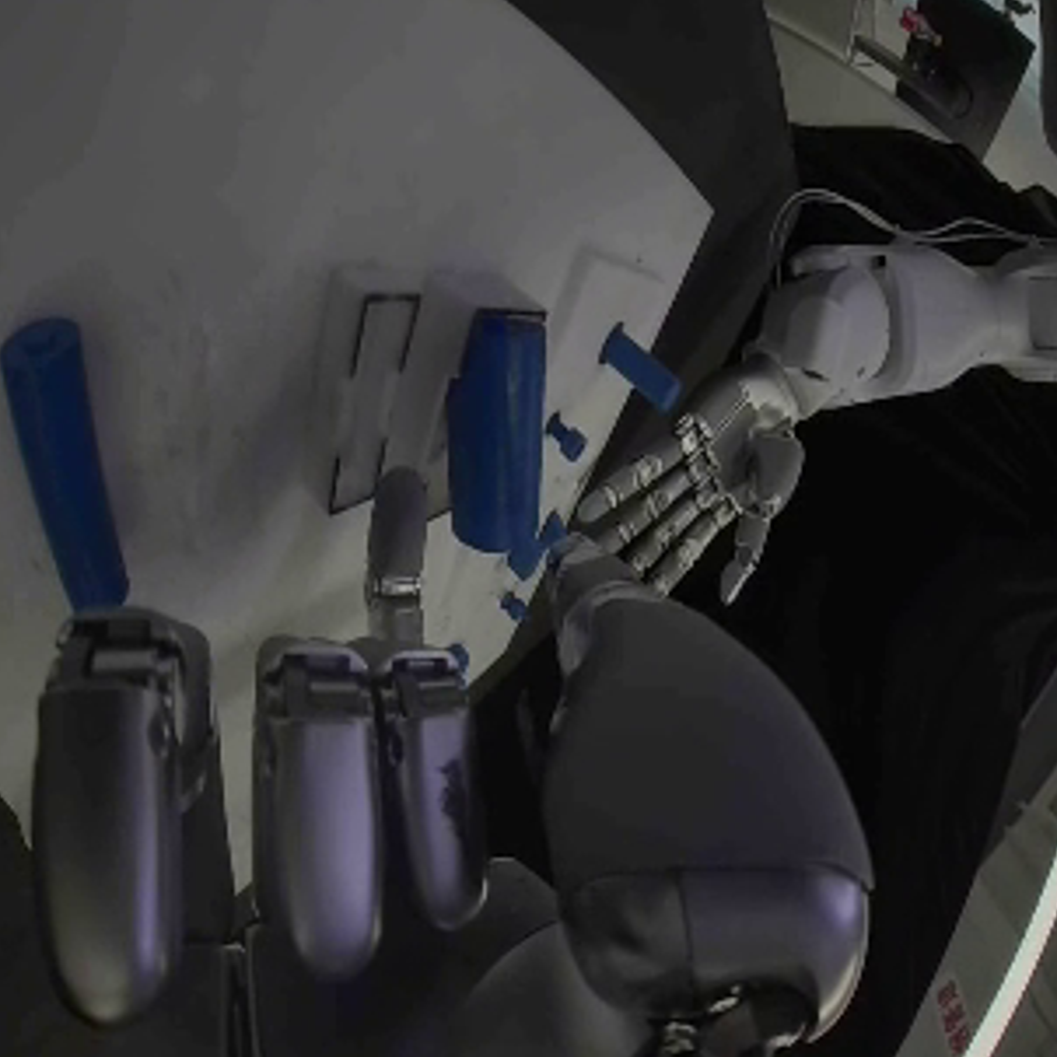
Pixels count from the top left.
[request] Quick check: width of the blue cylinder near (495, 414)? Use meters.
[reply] 0.028 m
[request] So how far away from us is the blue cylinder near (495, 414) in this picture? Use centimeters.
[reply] 13.4 cm
